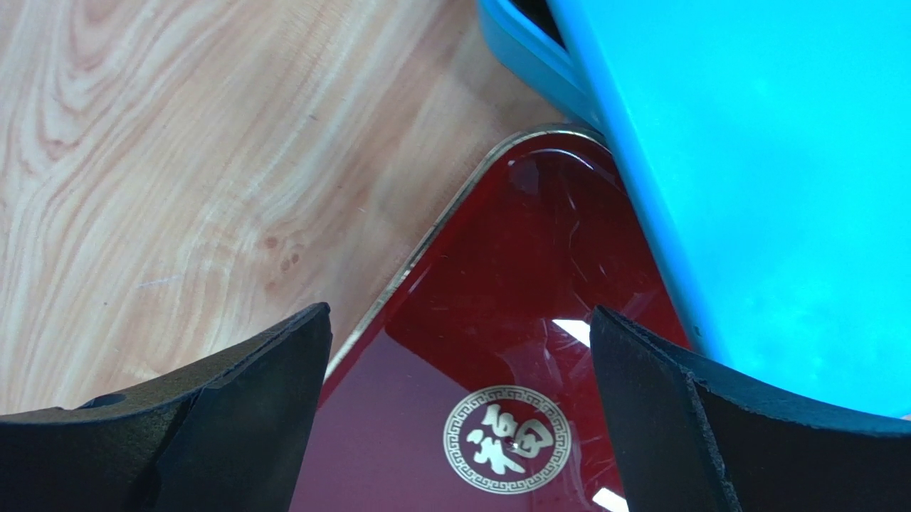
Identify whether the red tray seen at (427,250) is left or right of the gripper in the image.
Pretty sure it's left.
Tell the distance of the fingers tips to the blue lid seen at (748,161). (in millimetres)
Roughly 90 mm.
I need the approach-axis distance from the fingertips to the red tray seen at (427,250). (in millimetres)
Looks like 39 mm.
